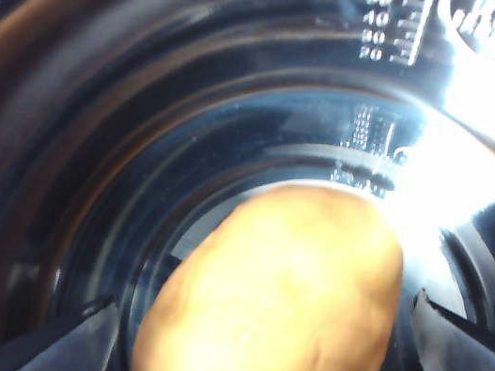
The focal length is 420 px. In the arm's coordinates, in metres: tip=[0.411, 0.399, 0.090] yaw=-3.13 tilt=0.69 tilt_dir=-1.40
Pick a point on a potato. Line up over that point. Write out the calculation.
Potato: pixel (271, 310)
Spot straight below the gripper: (265, 305)
Gap right in the image ≈ 0.007 m
Gap up in the image ≈ -0.006 m
Image right, in the arm's axes = (cos(yaw), sin(yaw)) = (cos(-3.13), sin(-3.13)) = (-1.000, -0.012)
Image up, in the arm's axes = (-sin(yaw), cos(yaw)) = (0.012, -1.000)
Move = gap right × image right + gap up × image up = 0.007 × (-1.000, -0.012) + (-0.006) × (0.012, -1.000) = (-0.007, 0.006) m
Target = tip + move = (0.411, 0.399) + (-0.007, 0.006) = (0.404, 0.405) m
Distance to move = √((-0.007)² + 0.006²) = 0.009 m
Already lined up (within 0.02 m)? 0.009 < 0.02, so yes
